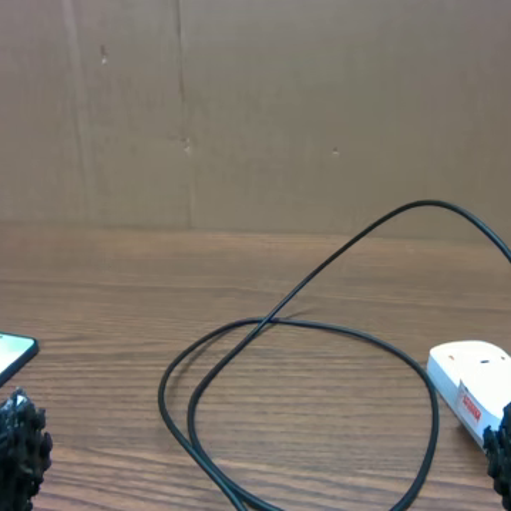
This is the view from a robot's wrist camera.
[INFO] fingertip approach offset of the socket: 16.4cm
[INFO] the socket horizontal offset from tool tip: Right 13.5cm
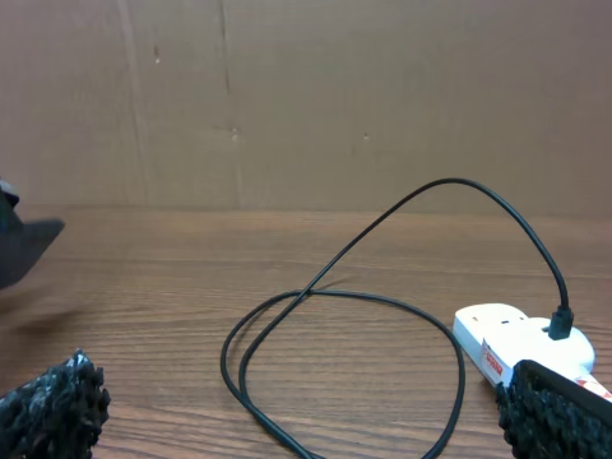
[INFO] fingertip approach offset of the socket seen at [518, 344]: 15.7cm
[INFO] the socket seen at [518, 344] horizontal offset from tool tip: Right 14.4cm
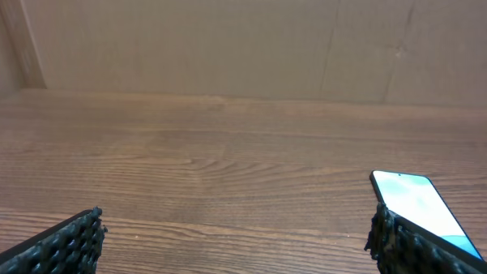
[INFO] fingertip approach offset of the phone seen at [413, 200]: 18.5cm
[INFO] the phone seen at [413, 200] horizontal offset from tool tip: Right 23.2cm
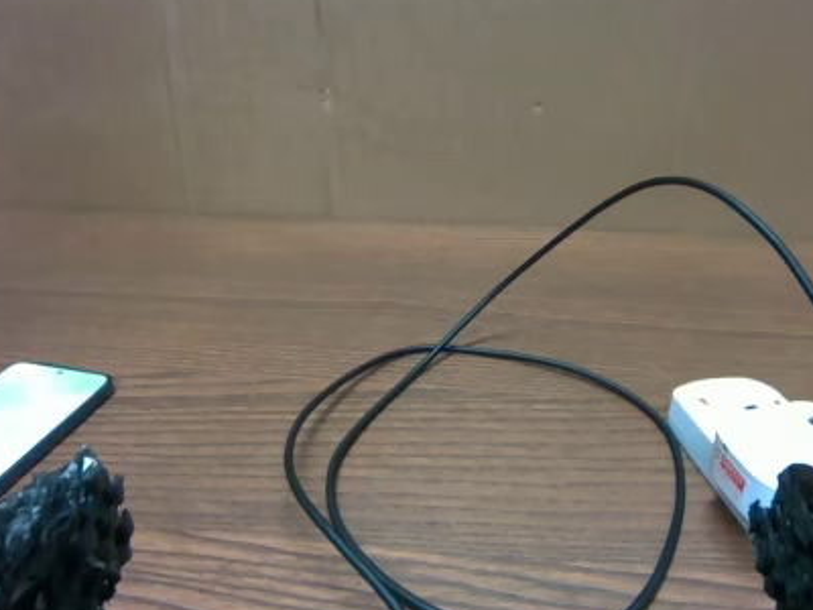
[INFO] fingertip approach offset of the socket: 16.2cm
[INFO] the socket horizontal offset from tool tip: Right 13.9cm
